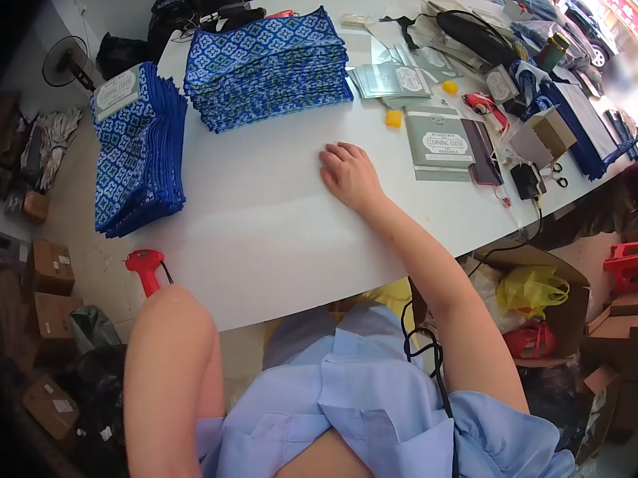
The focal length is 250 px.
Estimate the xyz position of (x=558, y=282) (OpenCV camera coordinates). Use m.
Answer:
(1.007, 0.198, 0.656)

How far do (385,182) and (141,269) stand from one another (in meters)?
0.498

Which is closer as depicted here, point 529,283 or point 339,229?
point 339,229

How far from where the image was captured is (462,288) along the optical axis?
0.269m

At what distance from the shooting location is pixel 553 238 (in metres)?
0.985

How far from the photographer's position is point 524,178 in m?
0.375

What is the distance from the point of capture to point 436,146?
0.421 meters

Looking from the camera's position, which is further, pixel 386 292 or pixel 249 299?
pixel 386 292

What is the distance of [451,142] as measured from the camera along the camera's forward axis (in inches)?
16.56

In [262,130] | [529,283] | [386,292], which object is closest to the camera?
[262,130]

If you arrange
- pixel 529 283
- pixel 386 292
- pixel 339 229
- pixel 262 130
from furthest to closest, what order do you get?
pixel 529 283, pixel 386 292, pixel 262 130, pixel 339 229

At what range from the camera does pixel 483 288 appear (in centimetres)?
89.7

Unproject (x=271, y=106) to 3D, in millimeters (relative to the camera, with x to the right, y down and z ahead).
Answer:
(-103, -268, 441)

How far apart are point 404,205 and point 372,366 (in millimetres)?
286

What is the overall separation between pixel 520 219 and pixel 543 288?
2.324 feet

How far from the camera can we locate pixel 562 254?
35.05 inches

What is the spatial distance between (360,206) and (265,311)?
0.234 metres

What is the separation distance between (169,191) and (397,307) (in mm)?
522

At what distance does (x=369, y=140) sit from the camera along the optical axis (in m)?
0.452

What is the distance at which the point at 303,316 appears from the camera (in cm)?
54.9

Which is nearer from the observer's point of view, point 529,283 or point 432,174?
point 432,174

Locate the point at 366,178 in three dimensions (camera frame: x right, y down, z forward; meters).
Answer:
(0.075, -0.097, 0.381)

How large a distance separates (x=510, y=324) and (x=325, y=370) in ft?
3.568
